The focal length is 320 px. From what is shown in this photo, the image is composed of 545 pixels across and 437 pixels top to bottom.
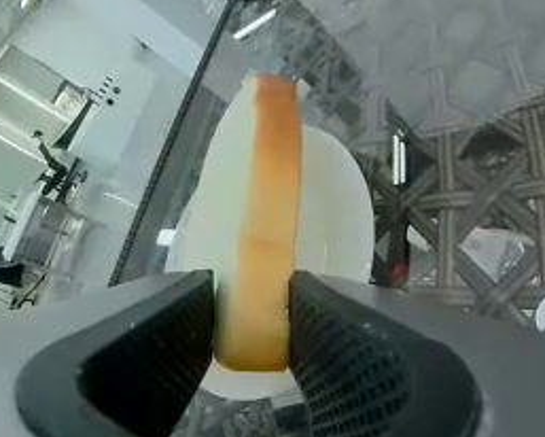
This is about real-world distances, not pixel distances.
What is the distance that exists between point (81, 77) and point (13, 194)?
93.10 inches

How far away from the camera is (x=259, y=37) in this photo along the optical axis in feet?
0.989

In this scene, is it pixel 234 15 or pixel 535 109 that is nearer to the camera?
pixel 535 109

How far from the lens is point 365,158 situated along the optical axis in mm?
173

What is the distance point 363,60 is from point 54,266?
380.8 centimetres

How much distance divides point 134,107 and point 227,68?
421.2 centimetres

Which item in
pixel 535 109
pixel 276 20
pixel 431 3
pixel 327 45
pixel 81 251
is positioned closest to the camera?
pixel 535 109

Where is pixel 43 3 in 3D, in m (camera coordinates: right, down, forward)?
(-3.832, -3.328, 3.690)

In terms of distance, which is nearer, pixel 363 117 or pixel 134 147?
pixel 363 117

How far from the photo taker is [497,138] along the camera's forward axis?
0.409 feet

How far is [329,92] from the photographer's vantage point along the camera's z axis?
20.8 centimetres

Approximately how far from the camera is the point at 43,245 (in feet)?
9.495

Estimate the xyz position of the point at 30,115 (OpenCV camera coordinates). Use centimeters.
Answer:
(-420.6, -154.6, 448.4)

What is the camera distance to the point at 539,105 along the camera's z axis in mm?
112

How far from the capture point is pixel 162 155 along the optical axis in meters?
0.335

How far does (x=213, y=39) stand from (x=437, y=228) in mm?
370

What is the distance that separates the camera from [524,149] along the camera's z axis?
115mm

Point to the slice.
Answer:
[261,204]
